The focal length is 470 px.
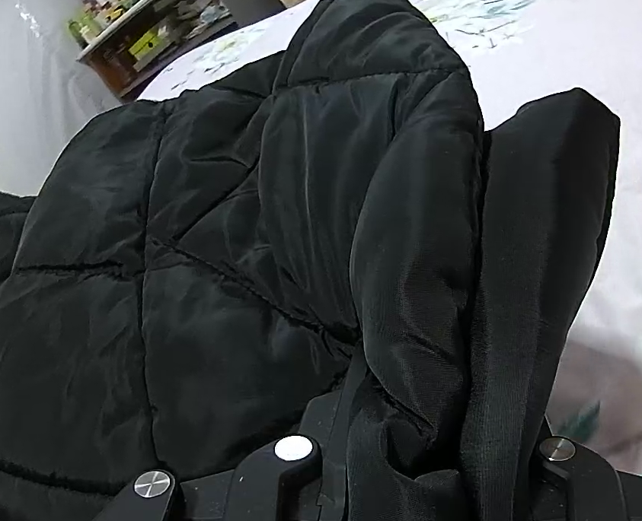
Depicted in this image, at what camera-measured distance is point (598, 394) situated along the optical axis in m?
0.213

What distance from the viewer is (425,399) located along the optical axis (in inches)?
3.39

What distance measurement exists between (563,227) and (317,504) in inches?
2.92

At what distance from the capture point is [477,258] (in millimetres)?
97

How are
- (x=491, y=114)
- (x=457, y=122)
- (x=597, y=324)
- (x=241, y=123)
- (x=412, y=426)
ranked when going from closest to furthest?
(x=412, y=426) → (x=457, y=122) → (x=241, y=123) → (x=597, y=324) → (x=491, y=114)

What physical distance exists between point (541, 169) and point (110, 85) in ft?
6.656

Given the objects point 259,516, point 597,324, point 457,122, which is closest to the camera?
point 259,516

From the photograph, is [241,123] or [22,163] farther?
[22,163]

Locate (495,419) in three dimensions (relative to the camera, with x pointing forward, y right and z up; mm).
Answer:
(79, 31, -30)

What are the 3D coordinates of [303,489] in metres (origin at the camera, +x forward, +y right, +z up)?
(0.079, -0.005, -0.042)

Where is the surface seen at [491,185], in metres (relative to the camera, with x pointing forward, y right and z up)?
(0.102, 0.039, 0.017)

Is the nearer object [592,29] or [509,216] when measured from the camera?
[509,216]

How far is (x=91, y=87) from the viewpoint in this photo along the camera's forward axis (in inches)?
65.60

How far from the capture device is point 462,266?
3.74 inches

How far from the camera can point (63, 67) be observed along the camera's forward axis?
5.088ft

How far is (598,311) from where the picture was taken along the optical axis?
0.240 metres

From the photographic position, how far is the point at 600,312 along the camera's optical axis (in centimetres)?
23.8

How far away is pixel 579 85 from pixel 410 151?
348mm

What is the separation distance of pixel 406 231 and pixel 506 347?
0.033 m

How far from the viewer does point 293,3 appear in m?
1.635

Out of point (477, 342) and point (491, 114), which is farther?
point (491, 114)
